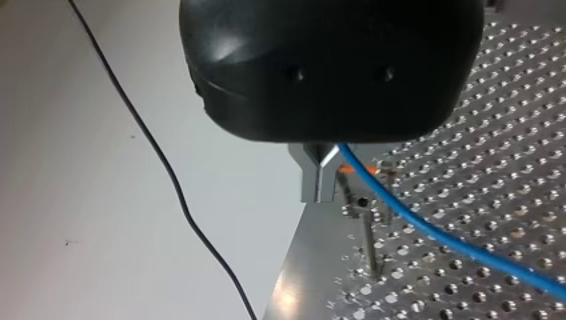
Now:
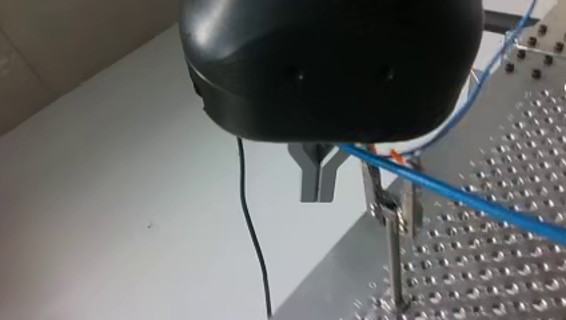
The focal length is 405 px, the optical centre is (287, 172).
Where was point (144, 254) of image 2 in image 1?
[74, 272]
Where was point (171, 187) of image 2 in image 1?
[74, 193]
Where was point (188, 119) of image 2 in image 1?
[63, 113]
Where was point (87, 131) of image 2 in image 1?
out of view
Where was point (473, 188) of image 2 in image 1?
hidden
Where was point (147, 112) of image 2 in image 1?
[11, 119]
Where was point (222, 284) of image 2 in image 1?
[170, 273]
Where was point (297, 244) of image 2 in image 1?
[229, 208]
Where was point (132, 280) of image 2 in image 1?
[72, 304]
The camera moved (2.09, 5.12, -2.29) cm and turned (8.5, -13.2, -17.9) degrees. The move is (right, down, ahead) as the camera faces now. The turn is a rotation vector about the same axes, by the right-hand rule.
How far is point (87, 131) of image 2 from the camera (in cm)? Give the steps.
Same point in image 1: out of view, so can't triangulate
Depth ≈ 183.4 cm
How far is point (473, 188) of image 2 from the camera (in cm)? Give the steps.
Same point in image 1: hidden, so can't triangulate
Depth ≈ 37.4 cm
